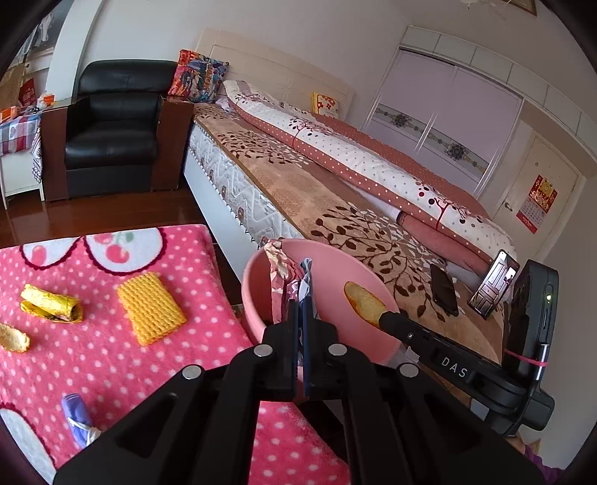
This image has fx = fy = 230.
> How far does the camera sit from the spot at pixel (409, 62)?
Close to 79.0 inches.
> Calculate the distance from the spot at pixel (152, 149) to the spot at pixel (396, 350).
Estimated: 51.3 inches.
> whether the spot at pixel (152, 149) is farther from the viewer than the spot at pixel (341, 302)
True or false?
true
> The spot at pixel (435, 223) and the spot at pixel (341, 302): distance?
About 13.2 inches.
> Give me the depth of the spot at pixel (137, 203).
I'd say 40.0 inches.
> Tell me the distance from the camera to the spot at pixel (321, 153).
29.7 inches from the camera.
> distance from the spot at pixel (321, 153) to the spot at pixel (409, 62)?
Approximately 108.7 inches.
